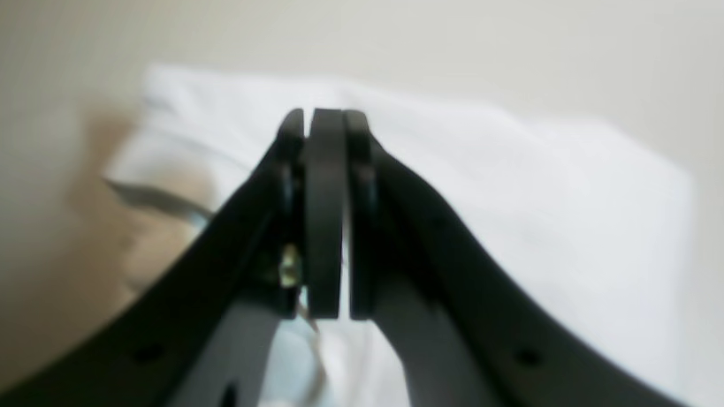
**Question:** How far is the T-shirt at (545,201) from me, looking through this camera in millimetres?
**Answer:** ~258 mm

**Question:** please estimate depth for the point at (248,246)
Measure in millimetres.
**Answer:** ~76 mm

**Question:** Guess how far the point at (124,203) is from the lens. Measure in millimetres.
**Answer:** ~255 mm

**Question:** Does the camera see the point at (146,276) from a shorter distance than the point at (258,66)? Answer yes or no.
**Answer:** yes

**Question:** Report the depth value at the point at (605,303). Measure in millimetres.
**Answer:** ~241 mm

